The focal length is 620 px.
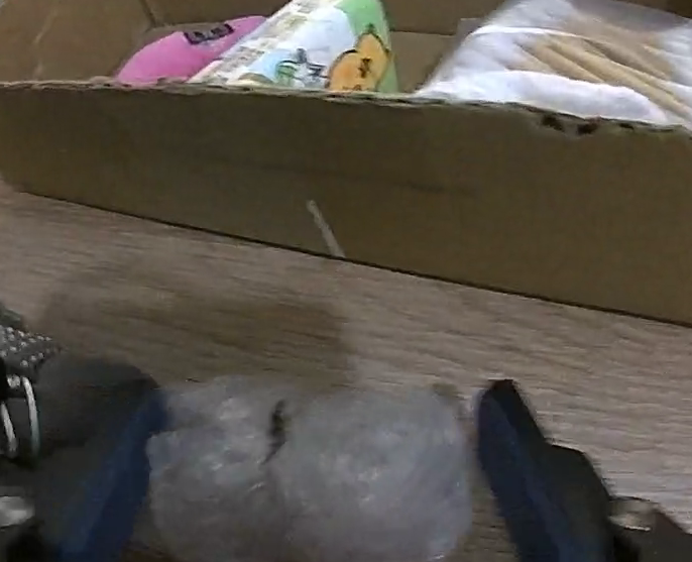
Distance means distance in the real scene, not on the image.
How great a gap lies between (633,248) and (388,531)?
0.252 ft

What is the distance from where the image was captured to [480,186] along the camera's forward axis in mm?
121

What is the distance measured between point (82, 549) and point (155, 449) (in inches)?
1.31

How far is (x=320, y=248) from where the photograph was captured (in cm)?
17.5

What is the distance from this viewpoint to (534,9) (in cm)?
16.2

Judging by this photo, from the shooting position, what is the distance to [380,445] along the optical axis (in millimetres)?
97

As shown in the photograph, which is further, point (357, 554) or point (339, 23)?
point (339, 23)

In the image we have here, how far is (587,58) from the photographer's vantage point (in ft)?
0.481

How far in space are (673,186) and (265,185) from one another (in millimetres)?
94

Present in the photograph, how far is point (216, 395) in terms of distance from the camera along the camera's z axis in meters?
0.116

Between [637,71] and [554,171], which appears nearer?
[554,171]

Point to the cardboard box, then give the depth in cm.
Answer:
(429, 193), 13.0 cm

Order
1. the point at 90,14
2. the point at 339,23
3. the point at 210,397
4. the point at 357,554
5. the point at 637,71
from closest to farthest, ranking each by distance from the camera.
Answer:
the point at 357,554, the point at 210,397, the point at 637,71, the point at 339,23, the point at 90,14

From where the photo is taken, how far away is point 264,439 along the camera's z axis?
0.108 m

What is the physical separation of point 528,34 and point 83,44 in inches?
7.44

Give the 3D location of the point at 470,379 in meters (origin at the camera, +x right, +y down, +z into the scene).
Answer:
(0.030, 0.024, 0.149)

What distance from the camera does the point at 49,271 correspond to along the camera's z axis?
0.199m

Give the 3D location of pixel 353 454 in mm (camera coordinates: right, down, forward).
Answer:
(1, 28, 97)
